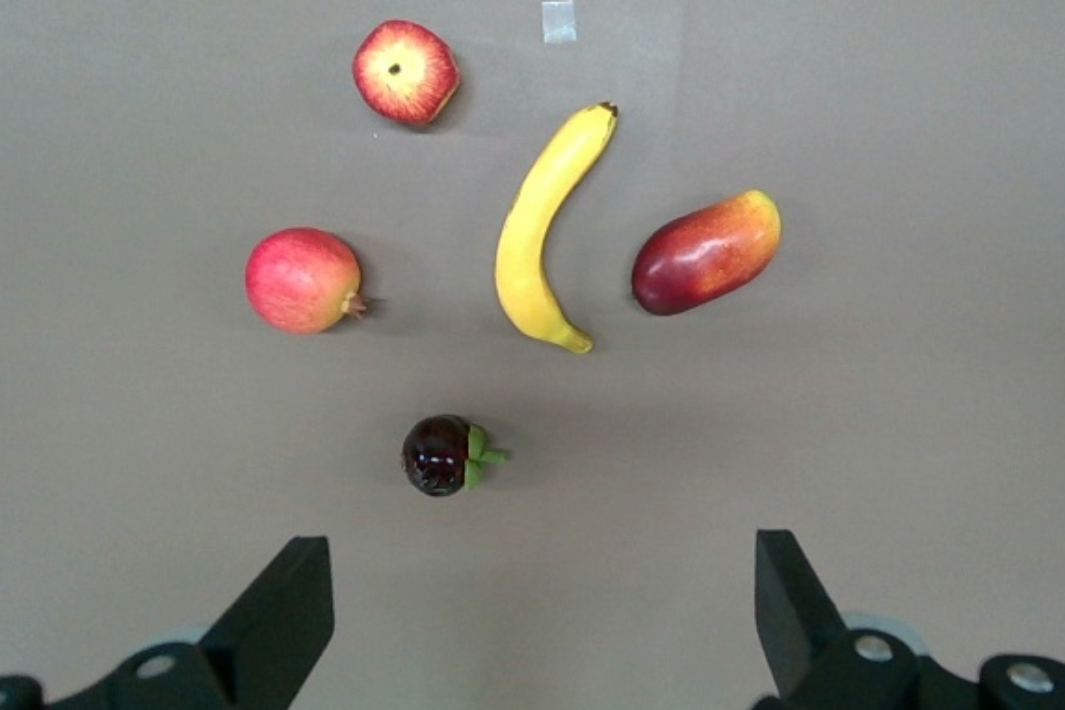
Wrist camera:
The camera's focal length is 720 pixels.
With the camera looking straight north, which compass direction, west or east, leads from the apple at <404, 65> toward the fruit group at <709, 251>?
Answer: east
If the fruit group at <709, 251> were exchanged with the apple at <404, 65>, would the fruit group at <709, 251> have to travel rightward in the camera's view?
Answer: no
